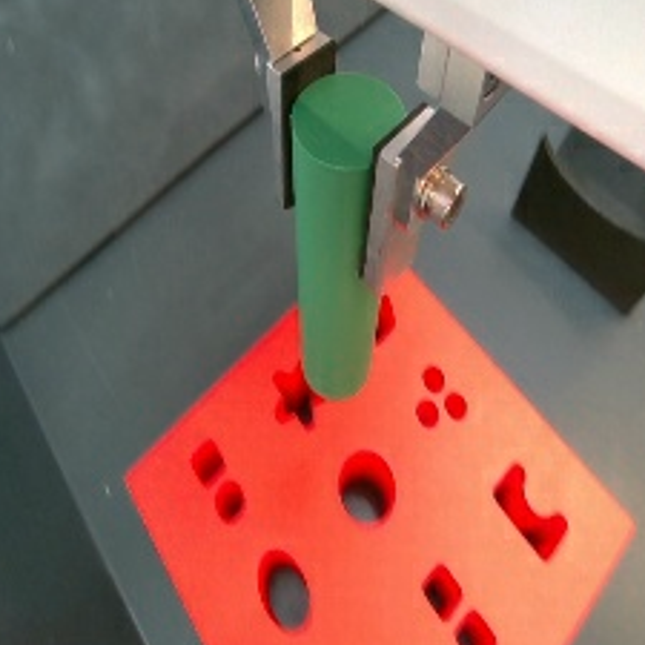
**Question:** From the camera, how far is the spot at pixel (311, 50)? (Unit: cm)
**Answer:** 13.3

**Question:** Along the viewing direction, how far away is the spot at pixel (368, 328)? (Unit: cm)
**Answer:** 17.6

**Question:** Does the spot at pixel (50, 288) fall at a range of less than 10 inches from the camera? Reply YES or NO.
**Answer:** NO

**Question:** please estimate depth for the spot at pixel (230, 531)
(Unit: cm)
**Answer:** 27.7

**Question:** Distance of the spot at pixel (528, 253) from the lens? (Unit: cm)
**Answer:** 41.1

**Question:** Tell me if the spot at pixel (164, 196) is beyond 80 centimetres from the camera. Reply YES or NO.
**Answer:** NO

